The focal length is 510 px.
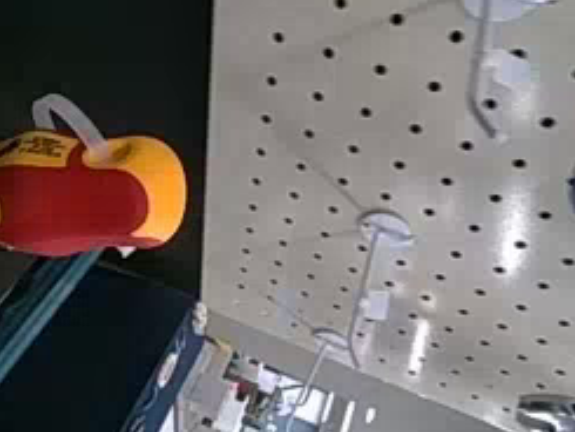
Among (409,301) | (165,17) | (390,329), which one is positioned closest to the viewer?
(165,17)

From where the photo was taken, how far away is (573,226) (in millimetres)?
301

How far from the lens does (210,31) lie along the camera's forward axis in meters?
0.308

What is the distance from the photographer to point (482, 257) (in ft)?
1.124

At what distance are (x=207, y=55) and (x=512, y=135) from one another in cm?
18.6

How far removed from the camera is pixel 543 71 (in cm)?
24.3

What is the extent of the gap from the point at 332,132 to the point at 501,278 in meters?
0.153

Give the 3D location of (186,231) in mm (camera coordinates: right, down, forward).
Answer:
(-96, 14, 478)

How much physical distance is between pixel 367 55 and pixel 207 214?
0.199 m

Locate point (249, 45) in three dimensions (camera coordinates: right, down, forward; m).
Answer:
(-0.022, -0.097, 0.285)

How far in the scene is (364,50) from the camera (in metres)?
0.264

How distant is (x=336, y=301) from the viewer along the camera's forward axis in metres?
0.438

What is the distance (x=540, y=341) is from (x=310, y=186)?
20.6 cm

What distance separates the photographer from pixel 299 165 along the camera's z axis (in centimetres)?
34.1

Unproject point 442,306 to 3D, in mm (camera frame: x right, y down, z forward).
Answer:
(115, 68, 394)

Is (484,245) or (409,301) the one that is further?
(409,301)

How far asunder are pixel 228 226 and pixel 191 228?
7.2cm

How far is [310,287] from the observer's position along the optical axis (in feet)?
1.433

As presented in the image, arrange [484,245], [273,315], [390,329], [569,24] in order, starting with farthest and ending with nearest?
[273,315] > [390,329] > [484,245] > [569,24]

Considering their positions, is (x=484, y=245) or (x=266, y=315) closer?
(x=484, y=245)

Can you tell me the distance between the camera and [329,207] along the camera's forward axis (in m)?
0.358

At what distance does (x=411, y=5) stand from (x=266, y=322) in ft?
1.137
